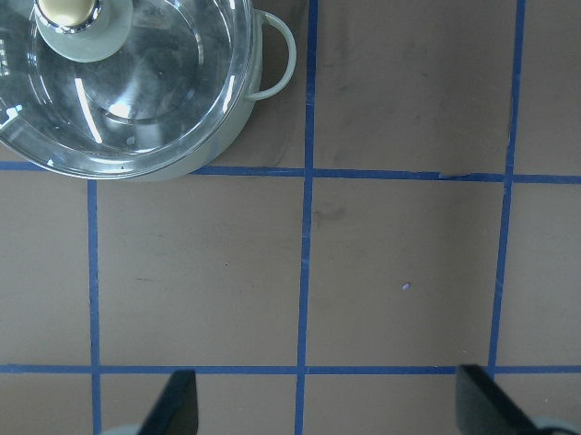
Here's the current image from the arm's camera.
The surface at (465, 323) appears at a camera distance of fifty-two centimetres.
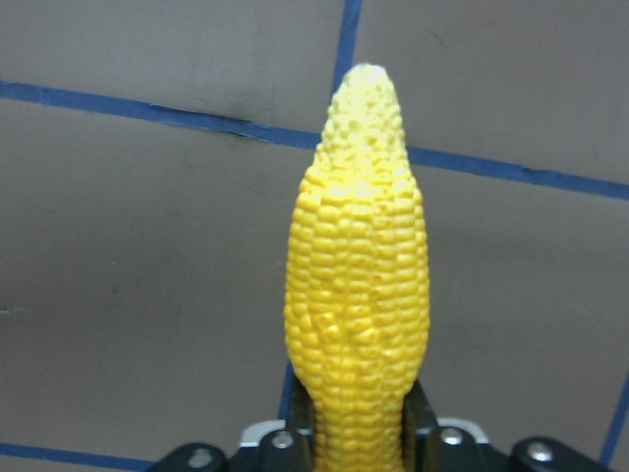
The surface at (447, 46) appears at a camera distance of twenty-five centimetres.
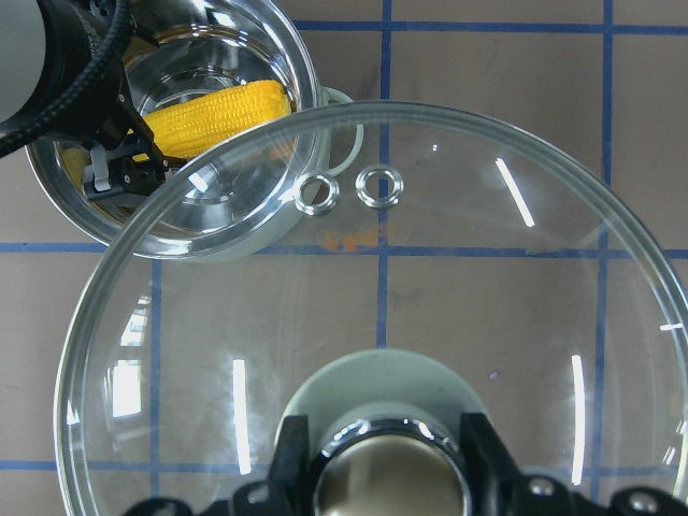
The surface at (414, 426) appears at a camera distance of fourteen centimetres.
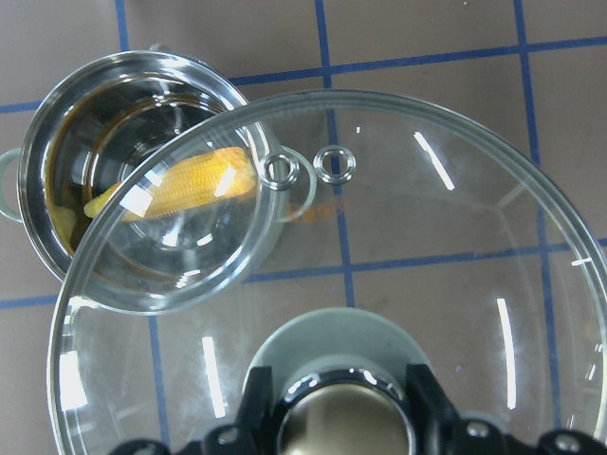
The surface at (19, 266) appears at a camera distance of fifty-four centimetres.
